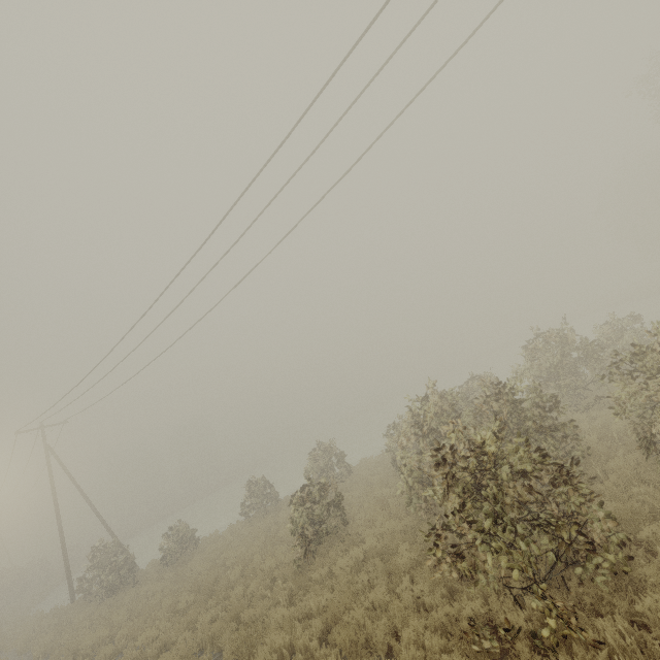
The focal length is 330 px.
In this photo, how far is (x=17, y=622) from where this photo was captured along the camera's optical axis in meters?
23.0

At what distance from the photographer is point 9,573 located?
34.2 metres

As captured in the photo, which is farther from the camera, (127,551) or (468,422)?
(127,551)

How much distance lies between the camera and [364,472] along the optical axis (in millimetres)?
18609

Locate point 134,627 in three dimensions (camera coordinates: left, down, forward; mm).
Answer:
(7102, 10812, 11992)

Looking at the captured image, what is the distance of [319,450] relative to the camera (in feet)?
66.5

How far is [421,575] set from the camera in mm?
7918

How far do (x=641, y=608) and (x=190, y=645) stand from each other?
33.4 ft

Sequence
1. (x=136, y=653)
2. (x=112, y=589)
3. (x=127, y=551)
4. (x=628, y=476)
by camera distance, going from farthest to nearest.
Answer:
(x=127, y=551) → (x=112, y=589) → (x=136, y=653) → (x=628, y=476)

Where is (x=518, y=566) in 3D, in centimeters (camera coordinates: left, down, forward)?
(-264, 331, 462)

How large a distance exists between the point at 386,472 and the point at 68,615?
67.0 feet

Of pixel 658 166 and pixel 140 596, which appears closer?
pixel 140 596

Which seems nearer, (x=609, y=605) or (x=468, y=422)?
(x=609, y=605)

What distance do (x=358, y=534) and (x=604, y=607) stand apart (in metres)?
8.49

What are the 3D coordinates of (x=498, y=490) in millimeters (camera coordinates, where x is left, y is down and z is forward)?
(-2846, 2707, 5570)

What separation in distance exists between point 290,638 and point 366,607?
1897 mm

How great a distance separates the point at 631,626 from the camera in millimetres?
4848

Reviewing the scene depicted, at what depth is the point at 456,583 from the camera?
23.1 feet

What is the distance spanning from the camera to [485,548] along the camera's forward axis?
16.3ft

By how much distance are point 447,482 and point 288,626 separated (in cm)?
597

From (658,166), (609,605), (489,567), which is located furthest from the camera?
(658,166)

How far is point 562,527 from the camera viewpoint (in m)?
5.28
